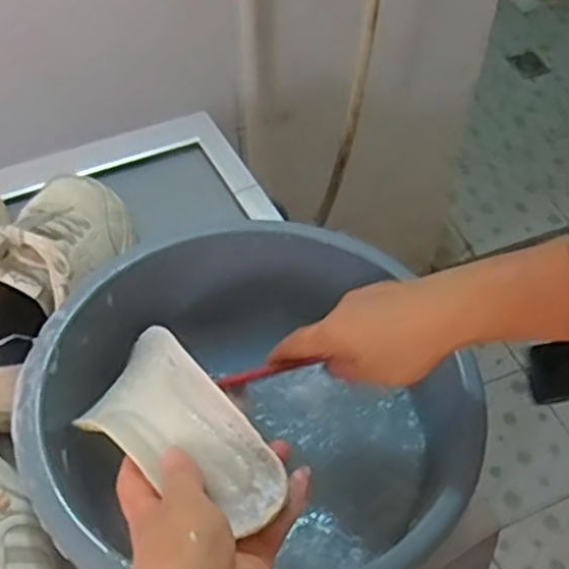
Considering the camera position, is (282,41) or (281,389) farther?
(282,41)

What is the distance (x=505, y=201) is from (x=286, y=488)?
6.023ft

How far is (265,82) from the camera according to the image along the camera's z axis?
45.25 inches

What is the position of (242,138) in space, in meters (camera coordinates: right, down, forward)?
(-0.066, -0.237, 1.218)

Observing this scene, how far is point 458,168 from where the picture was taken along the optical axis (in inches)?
80.29

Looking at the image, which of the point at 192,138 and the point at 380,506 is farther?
the point at 192,138

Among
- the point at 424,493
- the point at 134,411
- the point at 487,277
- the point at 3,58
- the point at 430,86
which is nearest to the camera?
the point at 487,277

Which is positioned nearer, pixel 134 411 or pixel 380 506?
pixel 134 411

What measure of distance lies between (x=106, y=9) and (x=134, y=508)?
2.675ft

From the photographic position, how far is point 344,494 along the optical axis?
51.5 cm

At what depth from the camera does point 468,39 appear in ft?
4.166

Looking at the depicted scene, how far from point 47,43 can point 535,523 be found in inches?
48.54

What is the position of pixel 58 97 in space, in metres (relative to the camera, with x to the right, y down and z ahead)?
(-0.318, -0.263, 1.075)

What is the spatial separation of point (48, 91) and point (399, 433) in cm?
77.2

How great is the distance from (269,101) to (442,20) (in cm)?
33.4

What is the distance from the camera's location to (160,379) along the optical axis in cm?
44.5

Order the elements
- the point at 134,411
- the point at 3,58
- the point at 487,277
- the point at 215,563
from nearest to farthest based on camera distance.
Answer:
the point at 215,563 < the point at 487,277 < the point at 134,411 < the point at 3,58

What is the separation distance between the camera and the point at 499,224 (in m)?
2.094

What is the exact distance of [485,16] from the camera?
1239mm

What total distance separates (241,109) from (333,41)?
0.177 m

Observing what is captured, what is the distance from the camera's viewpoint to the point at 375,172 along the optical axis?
1.467 meters

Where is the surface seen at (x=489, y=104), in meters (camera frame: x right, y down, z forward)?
(0.634, -0.553, 2.237)

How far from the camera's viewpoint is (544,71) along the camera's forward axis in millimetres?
2418
